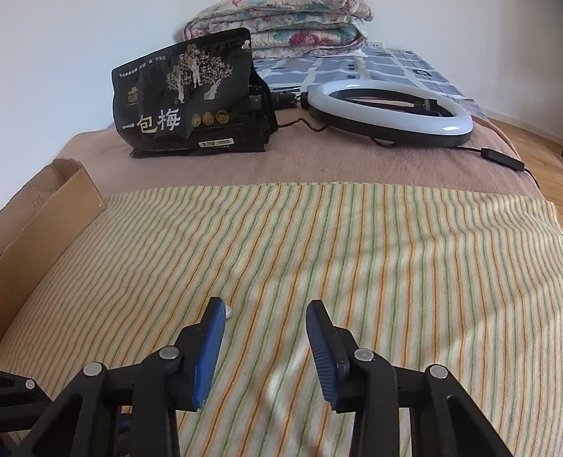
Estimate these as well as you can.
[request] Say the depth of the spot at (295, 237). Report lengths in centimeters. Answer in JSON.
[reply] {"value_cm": 19.0}
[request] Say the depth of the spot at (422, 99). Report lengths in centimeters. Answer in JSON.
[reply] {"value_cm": 35.5}
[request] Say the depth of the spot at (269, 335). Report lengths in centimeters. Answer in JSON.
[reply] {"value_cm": 14.0}
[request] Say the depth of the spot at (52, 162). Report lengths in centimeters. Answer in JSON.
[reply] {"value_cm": 28.2}
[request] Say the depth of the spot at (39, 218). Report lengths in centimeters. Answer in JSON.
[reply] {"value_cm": 18.0}
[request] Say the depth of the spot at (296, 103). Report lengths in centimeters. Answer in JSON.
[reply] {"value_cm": 38.3}
